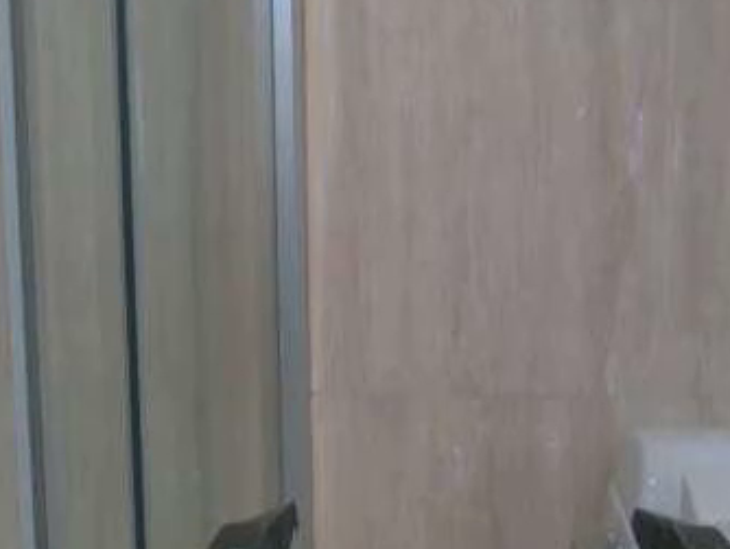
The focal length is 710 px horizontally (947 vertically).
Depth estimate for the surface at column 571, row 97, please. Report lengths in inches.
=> 32.7 inches or so.
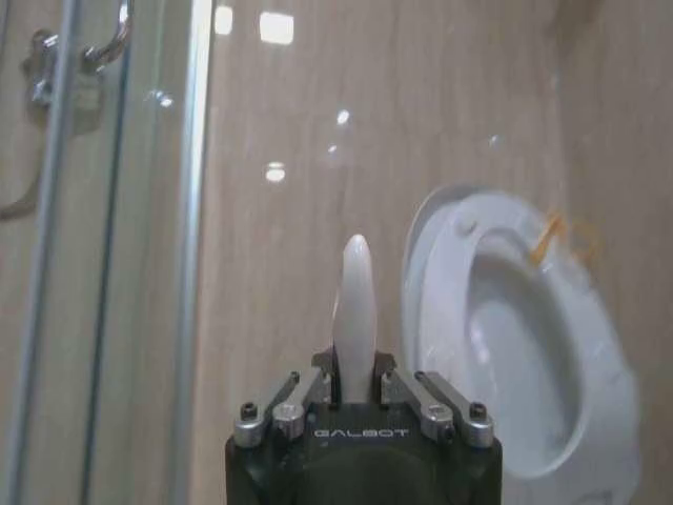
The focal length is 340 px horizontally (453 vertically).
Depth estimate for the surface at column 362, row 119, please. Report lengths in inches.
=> 38.3 inches or so.
